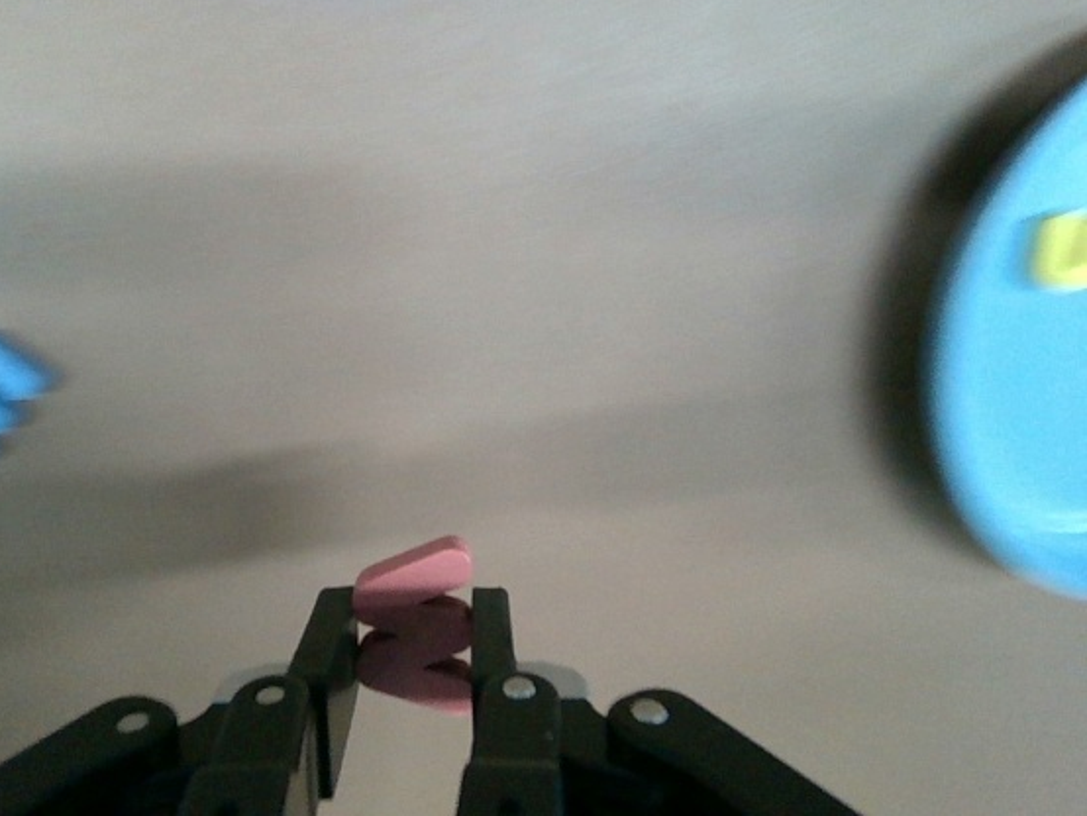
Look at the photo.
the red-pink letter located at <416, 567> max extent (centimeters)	3
